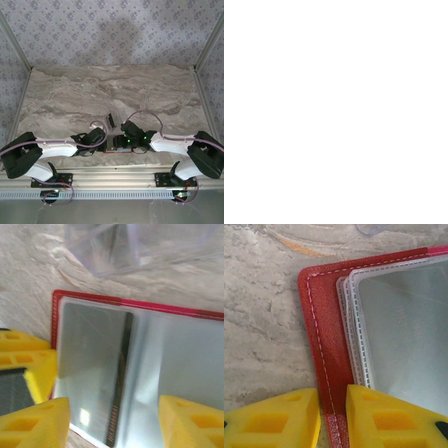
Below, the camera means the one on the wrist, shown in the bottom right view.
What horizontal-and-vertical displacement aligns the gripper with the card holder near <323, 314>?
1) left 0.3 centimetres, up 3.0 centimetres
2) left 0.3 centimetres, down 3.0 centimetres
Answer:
1)
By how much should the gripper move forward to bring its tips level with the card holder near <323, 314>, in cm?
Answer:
1.2 centimetres
